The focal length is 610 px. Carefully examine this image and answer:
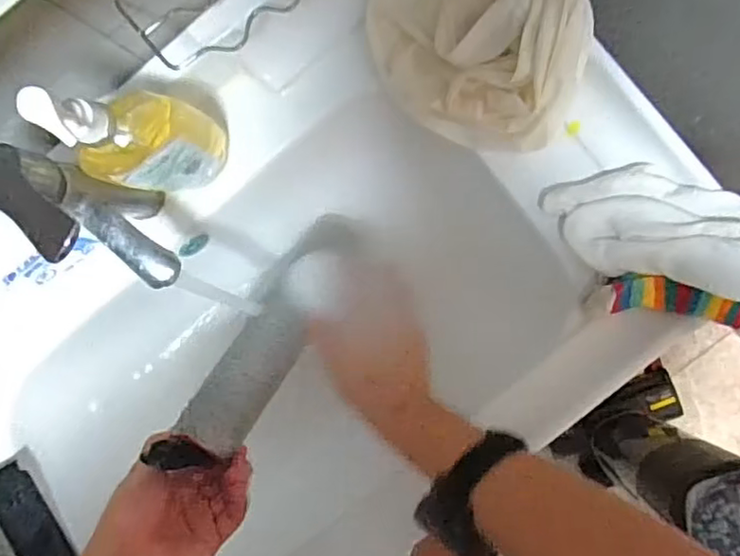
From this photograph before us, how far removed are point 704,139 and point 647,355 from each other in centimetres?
42.9

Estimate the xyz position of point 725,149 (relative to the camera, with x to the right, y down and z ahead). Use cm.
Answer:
(46.0, -16.7, 76.5)

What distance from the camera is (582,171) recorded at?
1.788 ft

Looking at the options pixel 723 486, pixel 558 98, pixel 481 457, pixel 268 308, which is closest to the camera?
pixel 481 457

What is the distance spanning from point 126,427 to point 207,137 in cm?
32.4

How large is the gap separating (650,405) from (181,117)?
3.679 feet

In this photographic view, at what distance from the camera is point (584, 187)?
0.525 metres

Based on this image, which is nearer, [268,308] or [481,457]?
[481,457]

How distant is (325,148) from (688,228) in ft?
1.177

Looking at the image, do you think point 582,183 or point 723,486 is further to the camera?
point 723,486

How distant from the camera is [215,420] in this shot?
1.708 ft

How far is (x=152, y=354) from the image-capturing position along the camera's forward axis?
66.2cm

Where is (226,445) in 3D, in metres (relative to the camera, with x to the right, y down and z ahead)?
(-0.116, 0.136, 0.514)

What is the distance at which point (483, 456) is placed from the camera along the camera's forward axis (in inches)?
17.96

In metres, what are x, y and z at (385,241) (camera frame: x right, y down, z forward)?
(0.017, -0.042, 0.686)

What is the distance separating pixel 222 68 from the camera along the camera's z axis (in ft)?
1.882

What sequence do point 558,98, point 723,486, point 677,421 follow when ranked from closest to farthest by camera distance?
point 558,98, point 723,486, point 677,421

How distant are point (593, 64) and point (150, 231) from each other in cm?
42.7

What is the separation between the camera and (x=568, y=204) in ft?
1.728

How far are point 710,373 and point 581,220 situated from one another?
0.961 meters

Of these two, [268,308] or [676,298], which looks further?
[268,308]

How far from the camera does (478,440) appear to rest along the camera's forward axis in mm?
438

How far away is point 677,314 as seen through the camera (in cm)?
50.4
